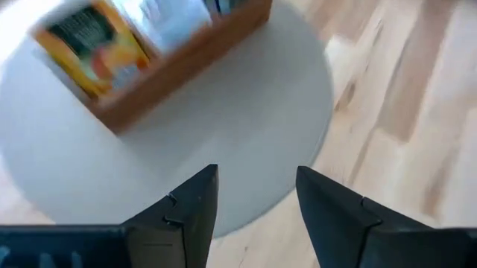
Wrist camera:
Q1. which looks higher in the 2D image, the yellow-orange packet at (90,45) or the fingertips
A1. The yellow-orange packet at (90,45) is higher in the 2D image.

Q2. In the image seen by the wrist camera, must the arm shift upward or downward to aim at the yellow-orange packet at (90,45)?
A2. Up, in the image.

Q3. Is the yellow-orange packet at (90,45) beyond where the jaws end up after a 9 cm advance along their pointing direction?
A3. Yep

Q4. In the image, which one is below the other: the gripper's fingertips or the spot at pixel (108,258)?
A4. In the image, the spot at pixel (108,258) is below the gripper's fingertips.

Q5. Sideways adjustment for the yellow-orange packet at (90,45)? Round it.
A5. My estimate is 15 cm left.

